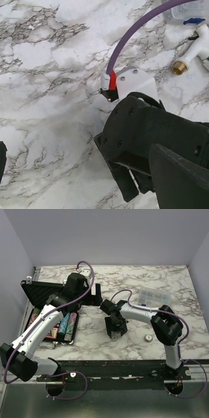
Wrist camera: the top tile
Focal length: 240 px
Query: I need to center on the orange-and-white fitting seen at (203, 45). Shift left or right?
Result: Right.
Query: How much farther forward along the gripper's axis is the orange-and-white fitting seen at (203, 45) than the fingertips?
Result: Roughly 11.4 inches.
